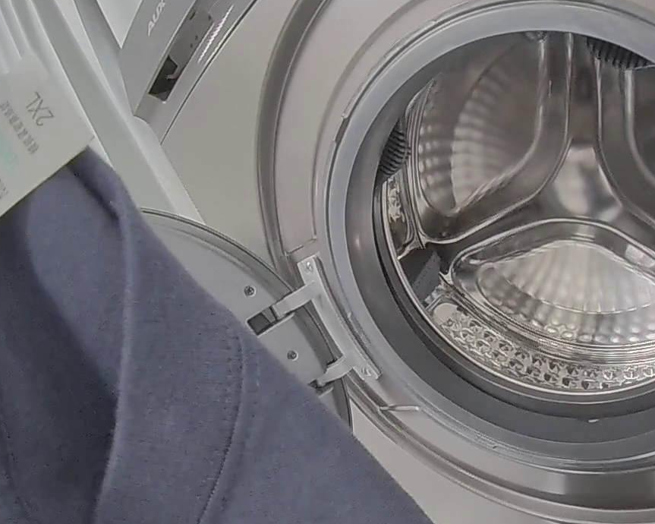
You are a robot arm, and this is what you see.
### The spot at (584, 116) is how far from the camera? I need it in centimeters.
41.6 centimeters

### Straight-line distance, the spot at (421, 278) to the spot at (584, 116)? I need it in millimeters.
293 millimeters

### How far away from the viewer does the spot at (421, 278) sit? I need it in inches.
21.5 inches

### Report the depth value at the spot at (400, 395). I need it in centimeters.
36.8 centimeters

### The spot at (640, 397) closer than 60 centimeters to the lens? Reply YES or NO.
YES

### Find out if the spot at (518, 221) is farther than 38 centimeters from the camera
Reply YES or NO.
YES

